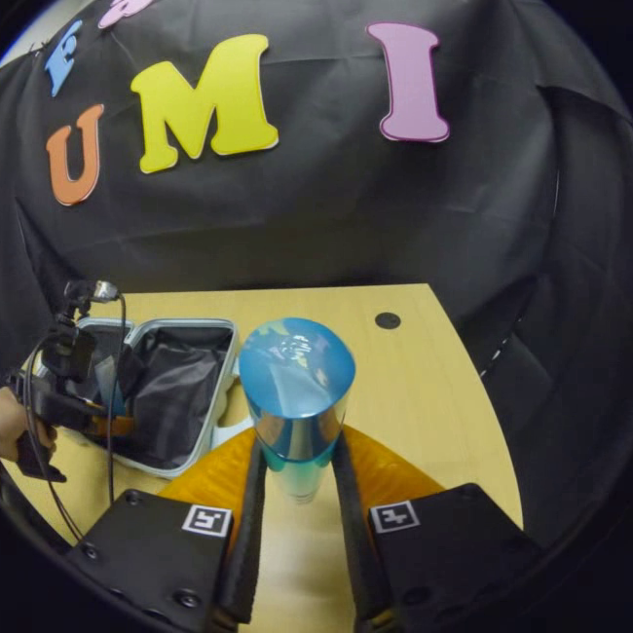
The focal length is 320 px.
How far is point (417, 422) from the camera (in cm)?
44.5
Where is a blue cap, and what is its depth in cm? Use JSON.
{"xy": [299, 368], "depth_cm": 8.5}
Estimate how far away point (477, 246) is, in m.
0.697
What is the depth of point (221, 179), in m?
0.661
